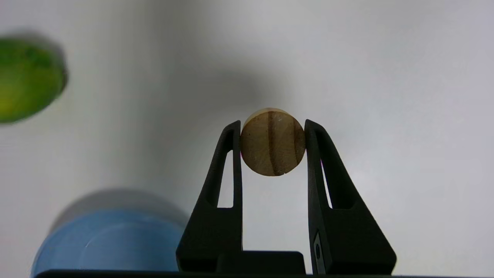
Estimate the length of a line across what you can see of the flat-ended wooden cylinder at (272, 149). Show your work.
Actual span: about 3.4 cm
Edge pixels: (272, 108), (272, 176)
Span in pixels = 176 - 108 = 68 px
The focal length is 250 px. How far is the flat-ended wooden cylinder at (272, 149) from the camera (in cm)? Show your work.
Distance from the camera = focal length * actual span / span in pixels = 250 * 3.4 / 68 = 12.5 cm
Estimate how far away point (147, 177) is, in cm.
25.0
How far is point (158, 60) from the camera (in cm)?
23.2
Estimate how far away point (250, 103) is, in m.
0.232
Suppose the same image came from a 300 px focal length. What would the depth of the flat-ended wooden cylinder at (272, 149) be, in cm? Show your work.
Distance from the camera = focal length * actual span / span in pixels = 300 * 3.4 / 68 = 15.0 cm
